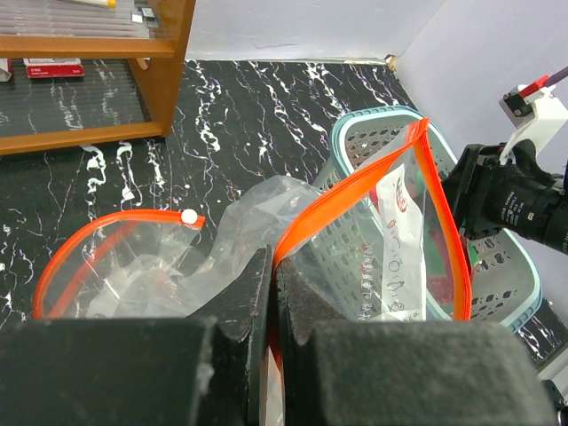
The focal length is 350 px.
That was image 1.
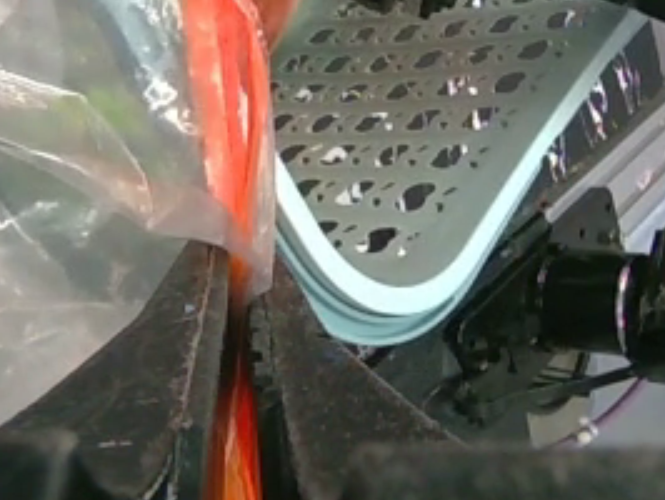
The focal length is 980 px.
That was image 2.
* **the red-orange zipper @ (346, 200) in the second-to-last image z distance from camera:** 168 mm
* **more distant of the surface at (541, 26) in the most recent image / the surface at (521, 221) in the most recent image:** the surface at (521, 221) in the most recent image
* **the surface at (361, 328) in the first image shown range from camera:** 34 mm
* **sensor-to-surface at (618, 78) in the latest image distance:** 719 mm
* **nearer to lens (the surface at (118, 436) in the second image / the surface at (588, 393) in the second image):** the surface at (118, 436) in the second image
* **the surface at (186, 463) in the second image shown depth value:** 72 mm
